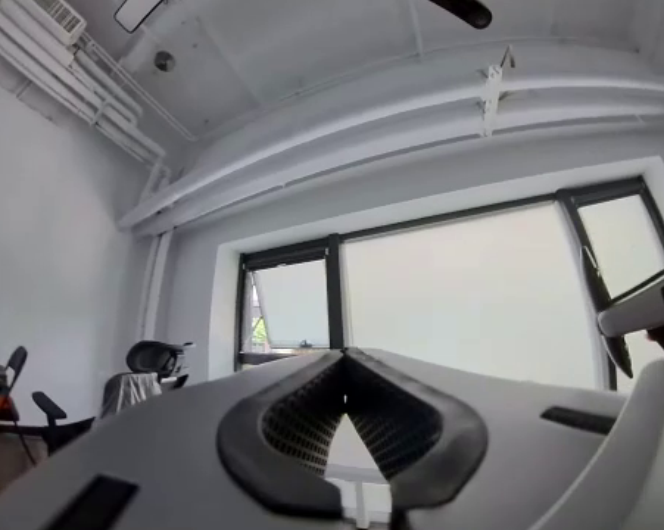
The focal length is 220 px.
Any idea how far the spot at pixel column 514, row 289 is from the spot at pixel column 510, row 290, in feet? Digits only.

0.1

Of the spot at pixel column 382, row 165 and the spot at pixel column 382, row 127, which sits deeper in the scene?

spot at pixel column 382, row 165

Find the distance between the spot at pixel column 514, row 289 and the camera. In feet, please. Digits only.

3.6

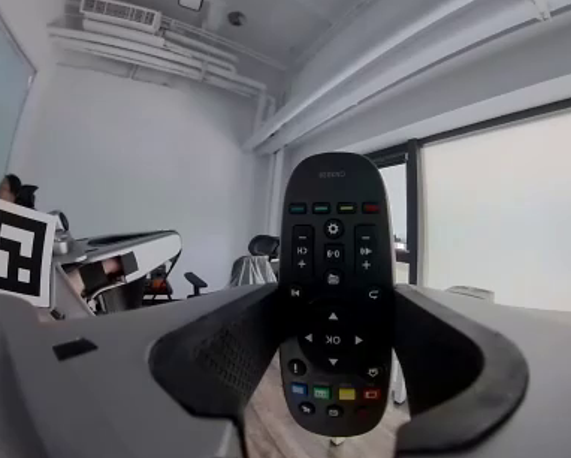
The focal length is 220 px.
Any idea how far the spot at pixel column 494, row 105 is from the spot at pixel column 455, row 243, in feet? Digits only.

2.9

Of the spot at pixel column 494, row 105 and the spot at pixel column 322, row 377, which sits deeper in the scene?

spot at pixel column 494, row 105

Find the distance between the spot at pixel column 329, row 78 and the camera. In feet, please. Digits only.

3.5

